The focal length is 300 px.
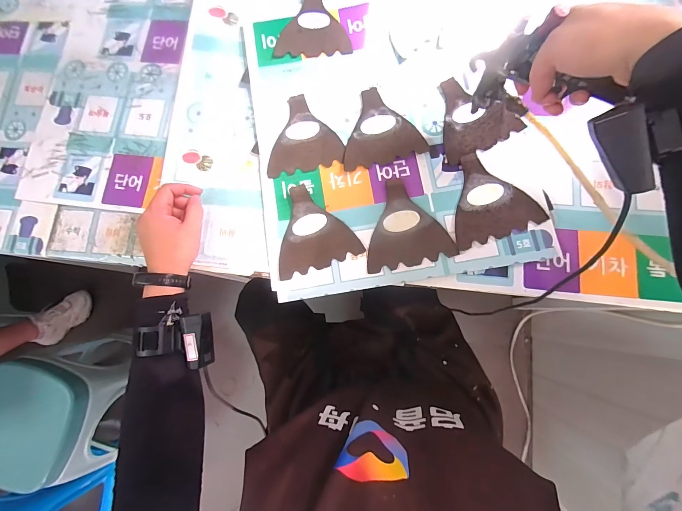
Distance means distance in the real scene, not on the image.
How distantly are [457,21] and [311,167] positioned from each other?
1.019 feet

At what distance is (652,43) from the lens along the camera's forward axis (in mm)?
222

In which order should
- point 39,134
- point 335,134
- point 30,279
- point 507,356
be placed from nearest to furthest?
point 335,134 < point 39,134 < point 507,356 < point 30,279

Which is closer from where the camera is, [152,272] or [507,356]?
[152,272]

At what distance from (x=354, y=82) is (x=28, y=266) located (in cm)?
169.5

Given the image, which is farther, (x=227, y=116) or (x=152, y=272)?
(x=227, y=116)

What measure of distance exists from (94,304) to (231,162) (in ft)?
4.427

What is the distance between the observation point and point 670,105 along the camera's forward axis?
0.225 m

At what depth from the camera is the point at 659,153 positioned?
0.751ft

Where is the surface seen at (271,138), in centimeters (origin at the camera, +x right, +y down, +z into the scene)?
(-10.5, -17.7, 45.6)

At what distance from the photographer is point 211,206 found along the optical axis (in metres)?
0.462

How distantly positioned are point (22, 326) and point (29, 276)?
25.7cm

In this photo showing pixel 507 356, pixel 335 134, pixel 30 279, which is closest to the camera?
pixel 335 134

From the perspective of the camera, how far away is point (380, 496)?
228mm

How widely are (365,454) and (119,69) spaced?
0.673 m

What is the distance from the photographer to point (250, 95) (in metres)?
0.472

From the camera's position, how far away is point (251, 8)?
19.43 inches

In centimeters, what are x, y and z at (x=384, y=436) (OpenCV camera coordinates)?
(4.3, 17.9, 29.8)

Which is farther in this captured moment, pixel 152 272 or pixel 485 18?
pixel 485 18

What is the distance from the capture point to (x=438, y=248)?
1.345 ft

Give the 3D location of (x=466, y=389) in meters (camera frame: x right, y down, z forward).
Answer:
(0.216, 0.231, 0.521)

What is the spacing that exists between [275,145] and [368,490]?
1.410 ft

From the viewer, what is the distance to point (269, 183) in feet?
1.473
